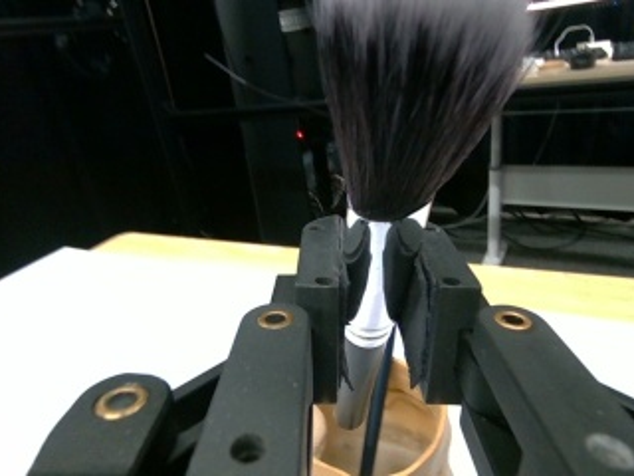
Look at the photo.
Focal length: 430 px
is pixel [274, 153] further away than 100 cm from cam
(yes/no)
yes
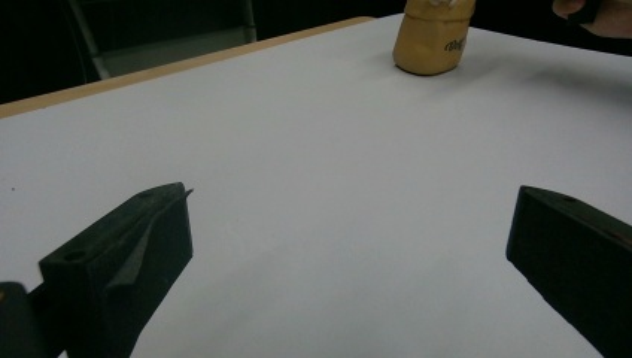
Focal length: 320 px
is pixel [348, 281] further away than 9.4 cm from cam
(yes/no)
yes
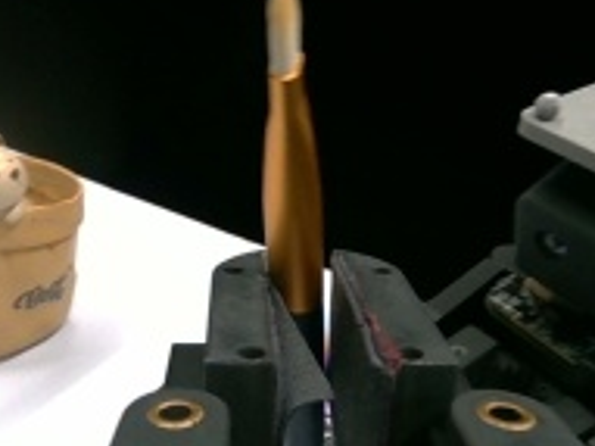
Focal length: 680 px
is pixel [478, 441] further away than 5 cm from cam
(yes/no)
yes
